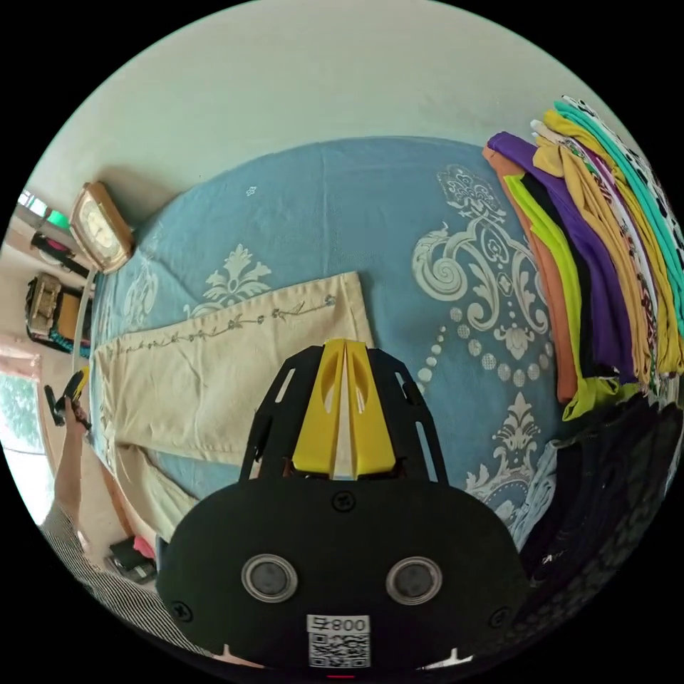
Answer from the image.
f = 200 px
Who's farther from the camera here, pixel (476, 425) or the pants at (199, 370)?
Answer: pants at (199, 370)
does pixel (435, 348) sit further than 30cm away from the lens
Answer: no
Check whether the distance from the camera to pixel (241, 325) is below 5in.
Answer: no
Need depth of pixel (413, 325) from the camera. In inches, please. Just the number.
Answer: 7.3
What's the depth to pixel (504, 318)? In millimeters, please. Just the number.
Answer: 167
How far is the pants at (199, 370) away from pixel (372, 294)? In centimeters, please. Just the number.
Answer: 23.6
